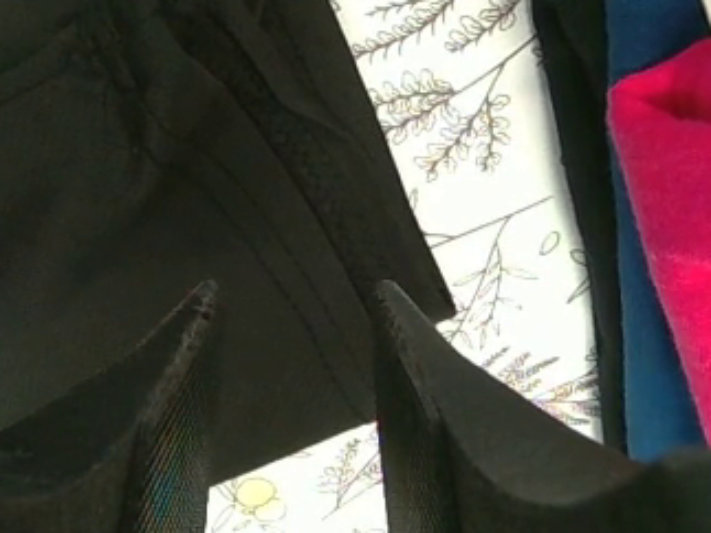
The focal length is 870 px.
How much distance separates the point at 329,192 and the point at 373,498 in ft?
0.313

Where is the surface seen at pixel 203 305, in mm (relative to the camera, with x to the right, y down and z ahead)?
(-24, 6, 133)

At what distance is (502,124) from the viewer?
0.188m

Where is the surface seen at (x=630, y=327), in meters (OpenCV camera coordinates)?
(0.060, 0.013, 0.193)

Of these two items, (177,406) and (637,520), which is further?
(177,406)

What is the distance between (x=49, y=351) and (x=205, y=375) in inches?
3.04

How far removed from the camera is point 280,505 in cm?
22.8

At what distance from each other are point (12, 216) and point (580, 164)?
11.7 cm

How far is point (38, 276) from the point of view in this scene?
0.172 m

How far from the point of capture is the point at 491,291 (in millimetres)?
208

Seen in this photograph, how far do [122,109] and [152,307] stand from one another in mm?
45

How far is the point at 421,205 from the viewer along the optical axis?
0.194 metres

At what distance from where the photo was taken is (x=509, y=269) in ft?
0.677

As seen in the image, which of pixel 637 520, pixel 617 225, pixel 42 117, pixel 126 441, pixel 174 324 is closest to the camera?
pixel 637 520

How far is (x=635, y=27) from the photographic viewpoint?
0.153 m

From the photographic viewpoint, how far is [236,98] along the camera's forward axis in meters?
0.164

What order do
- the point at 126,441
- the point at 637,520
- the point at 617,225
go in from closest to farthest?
1. the point at 637,520
2. the point at 126,441
3. the point at 617,225

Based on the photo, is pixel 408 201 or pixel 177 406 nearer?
pixel 177 406

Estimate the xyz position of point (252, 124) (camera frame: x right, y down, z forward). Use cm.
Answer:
(-2.0, -2.8, 16.7)

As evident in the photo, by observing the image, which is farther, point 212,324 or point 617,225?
point 617,225

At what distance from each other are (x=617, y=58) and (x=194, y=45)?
78 mm

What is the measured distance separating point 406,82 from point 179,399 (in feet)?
0.339

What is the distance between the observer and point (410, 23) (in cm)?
17.4
